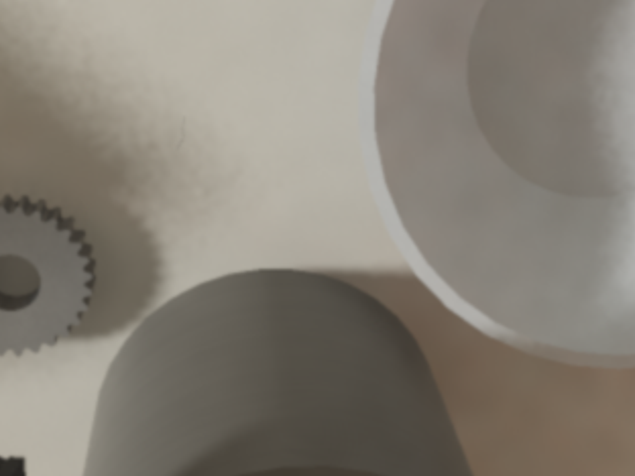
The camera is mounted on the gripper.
From where this photo was taken, how far away is the gear located at <1, 310>, in cm? Answer in a sentence. -> Seen from the camera, the gear located at <1, 310> lies at a depth of 25.2 cm.
Check if the mug located at <267, 420> is closer to camera than point <231, 261>. -> Yes
Looking at this photo, what's the depth of point <513, 74>, in cm? Tell me briefly. -> The camera is separated from point <513, 74> by 24.8 cm.
For this image, is point <35, 9> less than 56 cm away from the camera? -> Yes
From this vantage point, how far off is point <599, 336>, in cm? Tell me briefly. -> Point <599, 336> has a depth from the camera of 24.2 cm.
If I'm looking through this camera, how far away is point <78, 110>, in cm? Answer in a sentence. -> Relative to the camera, point <78, 110> sits at a depth of 24.7 cm.
How far from point <78, 110> is the mug located at <267, 420>, in cm? Answer in a sentence. -> In the real scene, the mug located at <267, 420> and point <78, 110> are separated by 8.5 cm, point to point.
